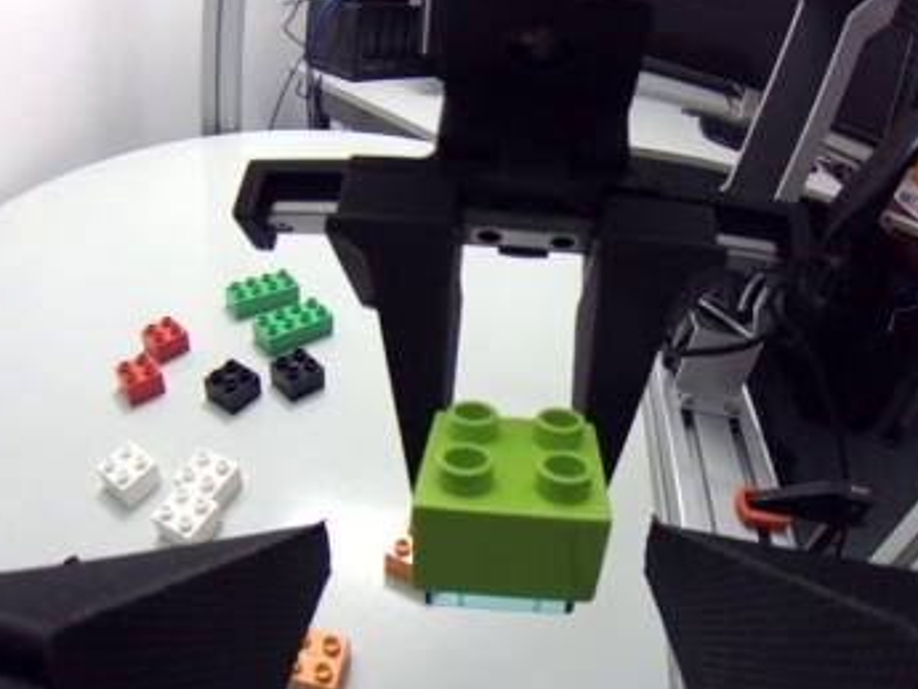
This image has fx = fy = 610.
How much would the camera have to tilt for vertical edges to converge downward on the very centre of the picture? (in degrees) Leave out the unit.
54
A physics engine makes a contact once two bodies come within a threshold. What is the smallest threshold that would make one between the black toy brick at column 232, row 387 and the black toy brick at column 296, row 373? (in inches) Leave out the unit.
0.5
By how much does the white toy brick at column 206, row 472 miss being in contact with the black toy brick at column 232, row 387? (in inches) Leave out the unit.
2.3
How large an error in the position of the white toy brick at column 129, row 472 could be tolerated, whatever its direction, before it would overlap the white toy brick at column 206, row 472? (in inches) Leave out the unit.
0.8
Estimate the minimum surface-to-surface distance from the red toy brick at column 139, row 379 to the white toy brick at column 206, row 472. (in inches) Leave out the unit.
3.6
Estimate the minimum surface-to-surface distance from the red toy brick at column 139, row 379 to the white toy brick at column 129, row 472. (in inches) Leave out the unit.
2.5
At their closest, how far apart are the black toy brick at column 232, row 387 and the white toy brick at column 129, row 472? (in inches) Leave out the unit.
2.9
